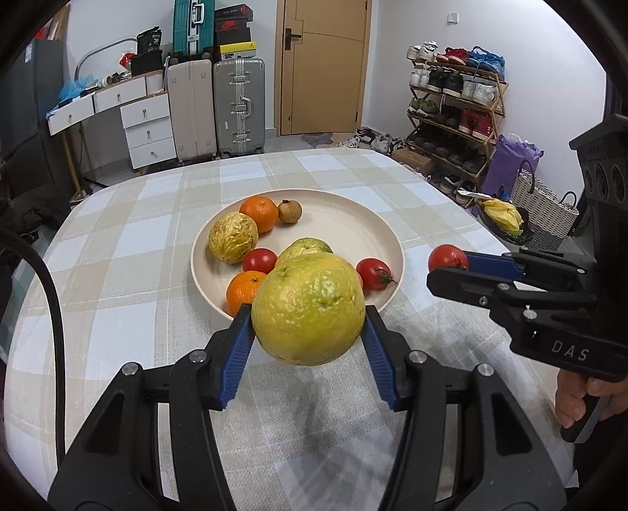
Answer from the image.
the point at (424, 202) camera range:
394mm.
depth gap the point at (237, 98) vs the point at (251, 379):
1482mm.
the point at (289, 304) vs the point at (399, 175) nearer:
The point at (289, 304).
dist the point at (237, 98) to the point at (251, 379):
2054mm.
